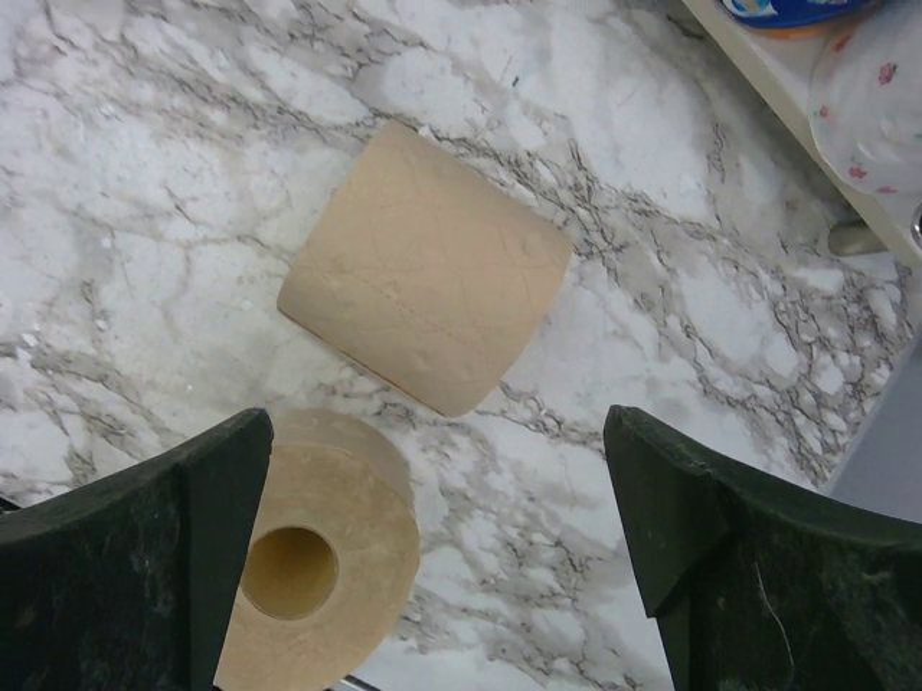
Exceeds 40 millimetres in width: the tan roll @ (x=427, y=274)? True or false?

true

